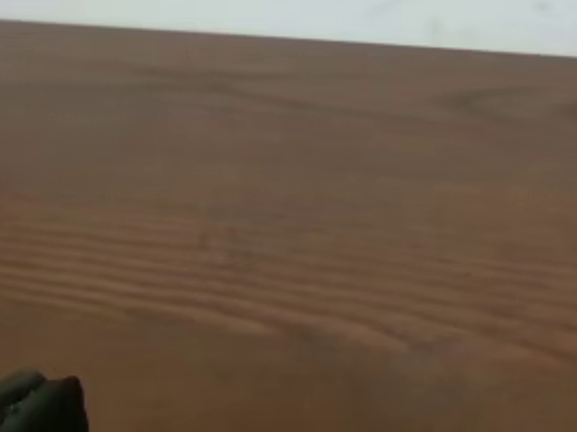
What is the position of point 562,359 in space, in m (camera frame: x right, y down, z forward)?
(0.125, 0.066, 0.310)

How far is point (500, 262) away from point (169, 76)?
32.8 centimetres

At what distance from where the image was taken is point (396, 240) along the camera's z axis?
1.275 feet

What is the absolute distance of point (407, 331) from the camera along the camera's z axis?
1.095 feet

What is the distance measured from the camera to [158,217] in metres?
0.427

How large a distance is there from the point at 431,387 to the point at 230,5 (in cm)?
43.5

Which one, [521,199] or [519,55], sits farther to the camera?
[519,55]

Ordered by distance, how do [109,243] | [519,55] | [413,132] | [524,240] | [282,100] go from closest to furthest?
[524,240]
[109,243]
[413,132]
[282,100]
[519,55]

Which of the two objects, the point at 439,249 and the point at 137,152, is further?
the point at 137,152

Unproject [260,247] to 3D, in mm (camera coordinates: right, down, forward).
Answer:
(-13, 17, 396)

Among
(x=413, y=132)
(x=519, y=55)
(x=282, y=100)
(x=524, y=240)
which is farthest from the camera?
(x=519, y=55)

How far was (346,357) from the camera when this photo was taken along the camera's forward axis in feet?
1.069

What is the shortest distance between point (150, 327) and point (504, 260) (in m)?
0.183

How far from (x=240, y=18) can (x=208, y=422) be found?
1.390 ft

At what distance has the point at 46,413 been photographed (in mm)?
92

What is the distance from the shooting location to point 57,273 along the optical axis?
39.3 cm

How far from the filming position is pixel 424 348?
32.4cm

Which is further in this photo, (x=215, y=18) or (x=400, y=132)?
(x=215, y=18)

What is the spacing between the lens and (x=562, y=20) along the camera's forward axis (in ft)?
1.812

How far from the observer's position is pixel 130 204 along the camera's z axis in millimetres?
439

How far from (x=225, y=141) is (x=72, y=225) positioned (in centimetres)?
11.7

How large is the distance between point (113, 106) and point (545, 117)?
0.319 meters

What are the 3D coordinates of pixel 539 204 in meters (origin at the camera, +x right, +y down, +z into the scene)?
(0.150, -0.007, 0.405)
